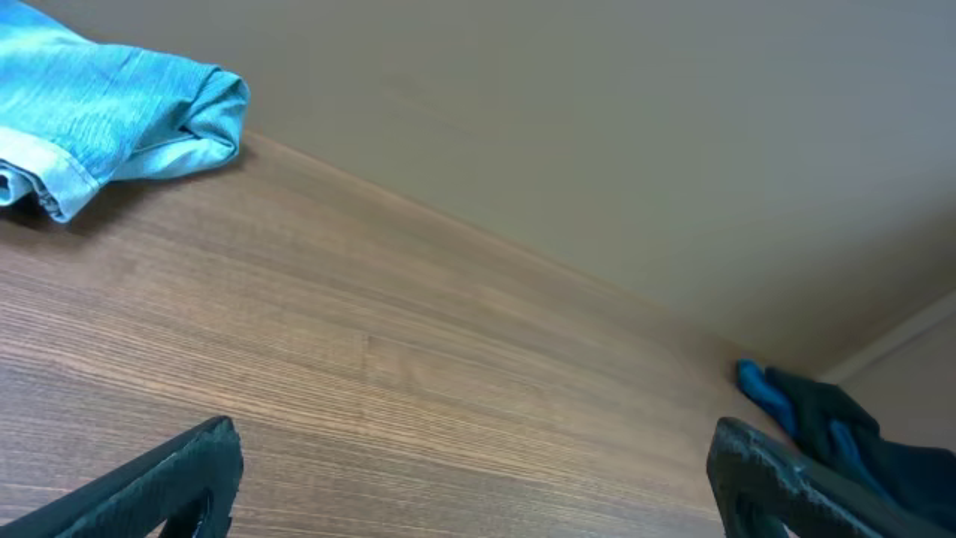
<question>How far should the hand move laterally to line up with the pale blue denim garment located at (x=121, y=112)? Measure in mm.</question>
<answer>261 mm to the left</answer>
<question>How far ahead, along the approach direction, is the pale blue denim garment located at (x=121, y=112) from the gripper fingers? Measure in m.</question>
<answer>about 0.293 m</answer>
